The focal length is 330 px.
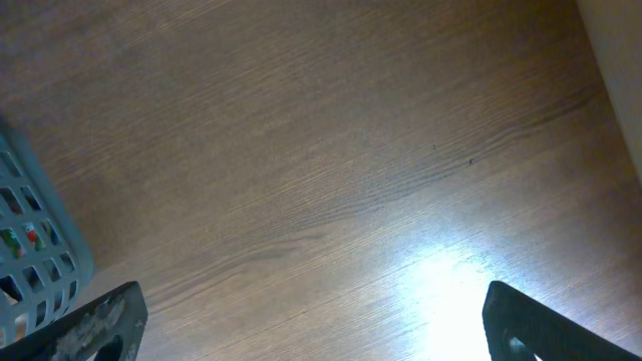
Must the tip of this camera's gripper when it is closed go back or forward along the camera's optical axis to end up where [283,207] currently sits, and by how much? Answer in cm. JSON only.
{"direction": "forward", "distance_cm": 27.2}

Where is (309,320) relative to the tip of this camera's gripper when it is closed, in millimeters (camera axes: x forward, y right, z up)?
(285, -10, -130)

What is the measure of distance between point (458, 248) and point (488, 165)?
10.2 centimetres

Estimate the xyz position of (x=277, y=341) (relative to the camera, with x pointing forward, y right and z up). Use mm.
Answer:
(380, -48, -190)

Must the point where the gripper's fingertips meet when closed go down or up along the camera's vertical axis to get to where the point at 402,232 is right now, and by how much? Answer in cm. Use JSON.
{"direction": "down", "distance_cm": 2.6}

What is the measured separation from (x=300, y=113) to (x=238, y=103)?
0.224 feet

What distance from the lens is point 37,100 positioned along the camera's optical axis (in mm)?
341

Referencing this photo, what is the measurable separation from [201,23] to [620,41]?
1.462 ft

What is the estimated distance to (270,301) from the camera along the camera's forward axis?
375mm

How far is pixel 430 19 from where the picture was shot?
35.9 centimetres

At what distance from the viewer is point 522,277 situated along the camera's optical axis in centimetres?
39.1

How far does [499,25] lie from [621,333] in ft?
1.34

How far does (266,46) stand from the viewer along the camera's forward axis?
351mm

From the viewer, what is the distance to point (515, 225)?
38.5 centimetres

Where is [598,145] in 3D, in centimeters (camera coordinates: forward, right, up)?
(38.2, 33.2, 4.0)

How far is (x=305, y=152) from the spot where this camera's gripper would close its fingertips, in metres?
0.28

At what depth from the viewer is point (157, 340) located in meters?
0.37

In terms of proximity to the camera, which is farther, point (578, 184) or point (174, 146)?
point (578, 184)

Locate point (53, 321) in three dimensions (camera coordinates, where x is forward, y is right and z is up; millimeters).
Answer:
(283, -232, -124)

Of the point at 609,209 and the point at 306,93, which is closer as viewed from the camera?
the point at 306,93

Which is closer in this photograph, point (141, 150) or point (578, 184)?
point (141, 150)

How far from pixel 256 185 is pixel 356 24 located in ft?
0.68

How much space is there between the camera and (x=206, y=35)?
0.35m

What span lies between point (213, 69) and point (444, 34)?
0.26 metres

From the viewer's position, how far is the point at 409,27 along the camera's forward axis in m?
0.36
